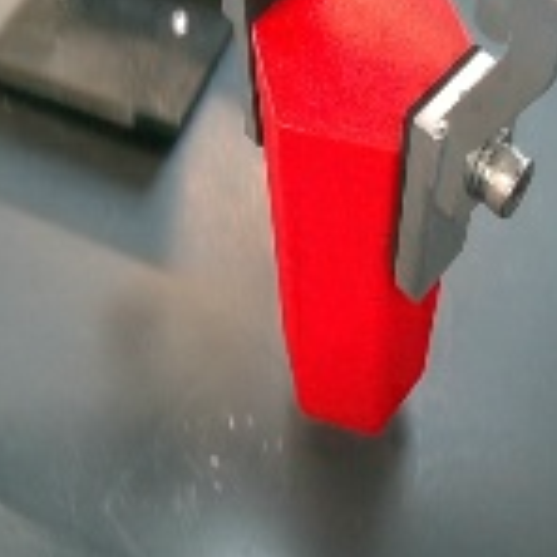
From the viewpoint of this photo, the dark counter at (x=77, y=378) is 0.240 meters away.
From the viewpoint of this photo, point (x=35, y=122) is 0.306 meters away.
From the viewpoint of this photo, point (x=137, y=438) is 0.226 meters away.
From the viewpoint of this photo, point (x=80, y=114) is 0.305 meters away.
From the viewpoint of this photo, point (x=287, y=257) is 0.150 meters away.
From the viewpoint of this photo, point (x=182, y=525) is 0.211 meters away.
